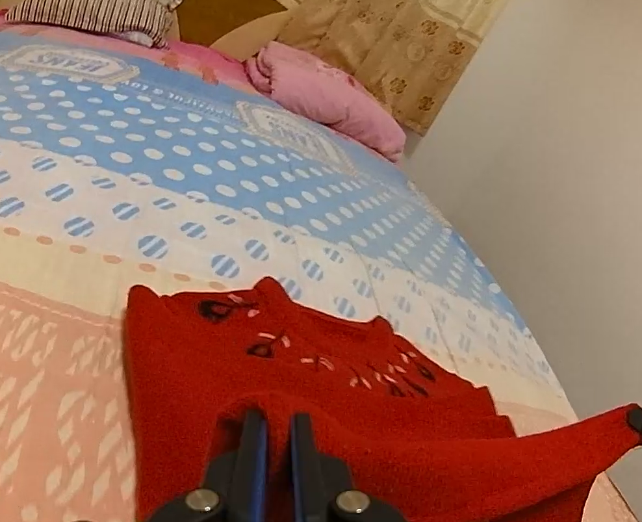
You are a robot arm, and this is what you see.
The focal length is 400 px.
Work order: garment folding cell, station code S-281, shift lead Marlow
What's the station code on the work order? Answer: The station code is S-281.
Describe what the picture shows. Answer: A black gripper is at a red knitted sweater laid on a bed with a patterned cover, with a striped pillow and a folded pink bundle at the far end.
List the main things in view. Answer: bed, garment, pillow, pink bundle, curtain, wall, gripper
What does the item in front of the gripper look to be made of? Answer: knitted fabric
what is distance of the spot at (548, 112) to the camera
[metres] Roughly is fine. Answer: 1.69 m
